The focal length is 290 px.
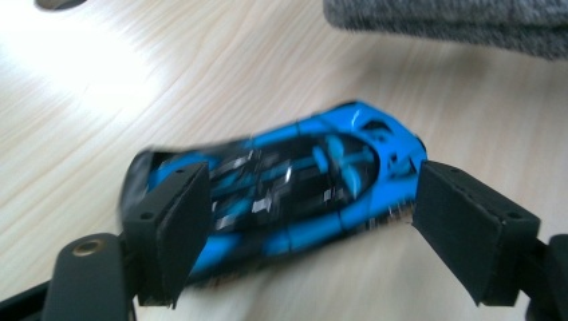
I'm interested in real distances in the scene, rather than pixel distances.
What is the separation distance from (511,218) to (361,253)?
88 millimetres

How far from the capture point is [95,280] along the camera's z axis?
5.4cm

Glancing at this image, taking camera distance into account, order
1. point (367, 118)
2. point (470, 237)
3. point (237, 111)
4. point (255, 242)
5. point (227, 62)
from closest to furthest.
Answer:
point (470, 237) < point (255, 242) < point (367, 118) < point (237, 111) < point (227, 62)

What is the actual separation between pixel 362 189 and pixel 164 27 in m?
0.206

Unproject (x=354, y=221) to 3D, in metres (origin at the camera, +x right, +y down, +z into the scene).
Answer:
(0.031, 0.027, 0.129)

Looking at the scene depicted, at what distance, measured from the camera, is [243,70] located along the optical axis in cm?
20.8

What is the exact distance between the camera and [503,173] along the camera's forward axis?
165 millimetres

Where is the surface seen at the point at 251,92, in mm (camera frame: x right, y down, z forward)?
(-22, -46, 197)

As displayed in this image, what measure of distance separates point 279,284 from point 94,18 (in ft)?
0.848

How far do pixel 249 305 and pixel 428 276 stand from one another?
86mm

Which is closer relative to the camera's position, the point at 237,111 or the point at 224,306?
the point at 224,306

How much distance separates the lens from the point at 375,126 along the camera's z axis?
0.506ft

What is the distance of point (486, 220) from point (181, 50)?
22.0 cm

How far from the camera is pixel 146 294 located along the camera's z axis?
0.223ft

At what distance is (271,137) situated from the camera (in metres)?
0.150

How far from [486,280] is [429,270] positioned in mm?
79

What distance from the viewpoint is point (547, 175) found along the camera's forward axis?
16.4cm

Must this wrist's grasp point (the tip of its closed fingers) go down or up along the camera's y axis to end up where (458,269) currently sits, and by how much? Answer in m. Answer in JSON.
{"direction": "down", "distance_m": 0.022}

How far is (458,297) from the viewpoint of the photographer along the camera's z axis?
134mm

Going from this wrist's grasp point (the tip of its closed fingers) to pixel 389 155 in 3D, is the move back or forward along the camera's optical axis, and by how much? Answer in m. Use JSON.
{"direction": "forward", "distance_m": 0.032}

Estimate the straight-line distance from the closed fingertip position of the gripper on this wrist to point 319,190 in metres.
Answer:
0.019

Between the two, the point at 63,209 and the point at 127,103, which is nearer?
the point at 63,209

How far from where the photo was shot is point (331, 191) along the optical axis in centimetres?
13.2

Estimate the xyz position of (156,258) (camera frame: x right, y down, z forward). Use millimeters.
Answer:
(-29, 22, 65)

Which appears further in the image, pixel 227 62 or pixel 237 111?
pixel 227 62

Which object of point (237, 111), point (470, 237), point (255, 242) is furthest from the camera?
point (237, 111)

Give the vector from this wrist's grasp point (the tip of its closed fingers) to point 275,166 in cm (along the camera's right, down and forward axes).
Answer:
(-1.4, -0.5, 2.1)
